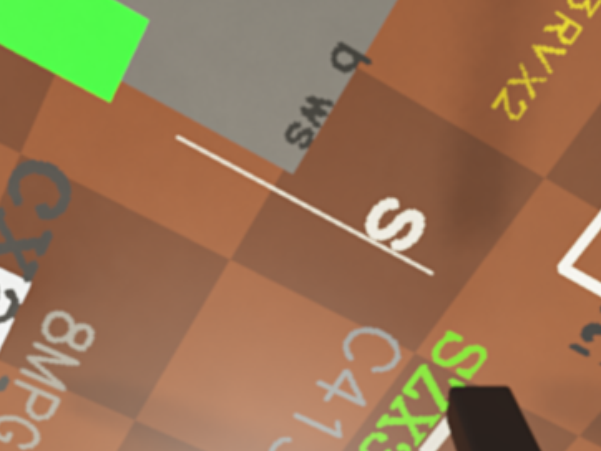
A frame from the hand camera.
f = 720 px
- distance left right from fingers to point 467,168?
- right 4.0 centimetres
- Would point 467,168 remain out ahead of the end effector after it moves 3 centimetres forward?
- no
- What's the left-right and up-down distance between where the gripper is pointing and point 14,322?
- left 3.6 centimetres / up 0.7 centimetres
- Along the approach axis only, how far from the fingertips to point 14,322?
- approximately 1.3 centimetres
